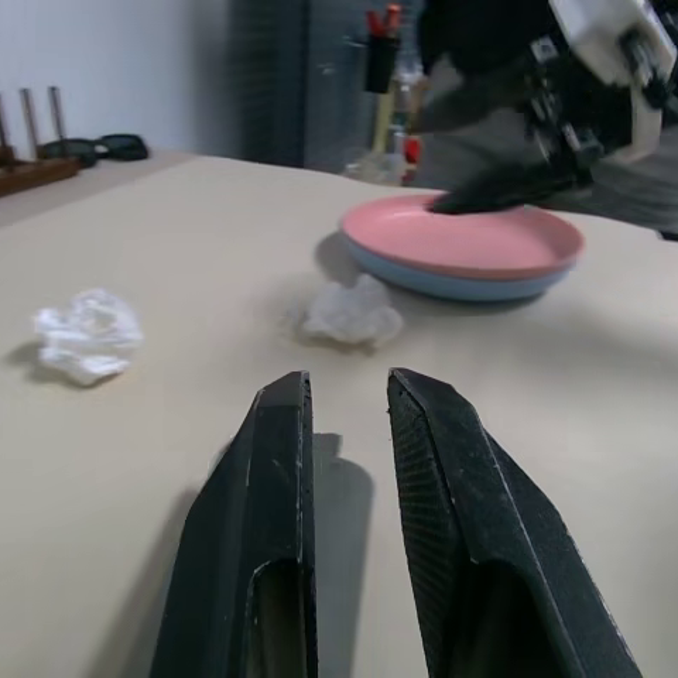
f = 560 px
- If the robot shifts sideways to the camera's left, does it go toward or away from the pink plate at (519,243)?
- away from
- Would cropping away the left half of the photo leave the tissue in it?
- no
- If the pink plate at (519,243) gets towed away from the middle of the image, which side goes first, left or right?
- right
